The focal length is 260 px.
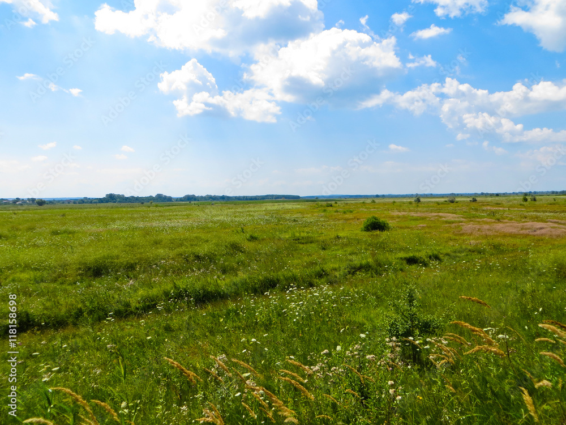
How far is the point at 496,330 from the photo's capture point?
18.5ft

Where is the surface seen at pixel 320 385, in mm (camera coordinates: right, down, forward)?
(492, 2289, 3395)

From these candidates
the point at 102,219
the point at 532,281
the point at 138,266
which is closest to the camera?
the point at 532,281

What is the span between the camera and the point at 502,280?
10.5 metres

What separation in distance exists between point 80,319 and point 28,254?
13459mm

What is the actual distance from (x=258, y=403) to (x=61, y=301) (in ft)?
39.0

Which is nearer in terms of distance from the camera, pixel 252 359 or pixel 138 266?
pixel 252 359

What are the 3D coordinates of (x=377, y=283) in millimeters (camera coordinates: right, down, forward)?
(4257, 3164, 11477)

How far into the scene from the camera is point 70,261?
1612cm

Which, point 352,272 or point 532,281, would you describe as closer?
point 532,281

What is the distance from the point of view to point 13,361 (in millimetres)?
6777

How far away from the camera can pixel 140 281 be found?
13586mm

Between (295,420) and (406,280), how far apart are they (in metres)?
11.0

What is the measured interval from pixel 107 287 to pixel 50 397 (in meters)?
9.76

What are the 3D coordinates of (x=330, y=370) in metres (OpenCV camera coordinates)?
(0.79, 2.64, 4.27)

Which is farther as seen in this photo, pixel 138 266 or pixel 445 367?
pixel 138 266

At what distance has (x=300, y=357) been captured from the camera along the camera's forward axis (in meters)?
5.34

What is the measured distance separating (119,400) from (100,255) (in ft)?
51.7

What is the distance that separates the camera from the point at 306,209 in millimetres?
77000

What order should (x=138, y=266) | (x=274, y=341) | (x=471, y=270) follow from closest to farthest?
(x=274, y=341) → (x=471, y=270) → (x=138, y=266)

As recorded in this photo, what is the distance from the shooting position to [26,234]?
2841cm

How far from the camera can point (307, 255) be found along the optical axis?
1848cm

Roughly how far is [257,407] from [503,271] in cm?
1389
